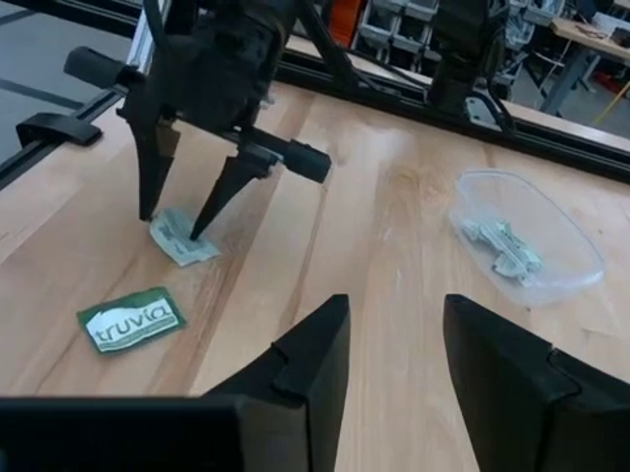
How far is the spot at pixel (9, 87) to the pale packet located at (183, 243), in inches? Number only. 79.7
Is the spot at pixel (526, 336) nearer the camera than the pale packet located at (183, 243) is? Yes.
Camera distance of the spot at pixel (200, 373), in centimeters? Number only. 25.5
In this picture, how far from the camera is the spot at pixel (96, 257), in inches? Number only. 11.9
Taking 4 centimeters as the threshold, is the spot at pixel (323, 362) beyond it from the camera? Yes.
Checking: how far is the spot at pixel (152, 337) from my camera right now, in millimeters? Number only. 266
